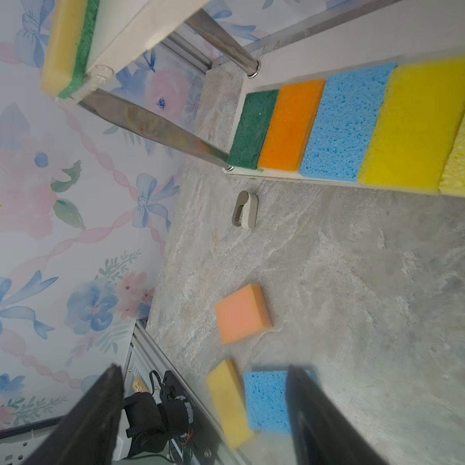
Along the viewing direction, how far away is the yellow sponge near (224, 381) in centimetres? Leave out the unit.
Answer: 47.3
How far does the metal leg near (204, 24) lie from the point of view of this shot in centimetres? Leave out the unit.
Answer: 38.7
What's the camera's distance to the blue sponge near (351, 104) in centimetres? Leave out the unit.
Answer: 30.6
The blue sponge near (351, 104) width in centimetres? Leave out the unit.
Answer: 7.4
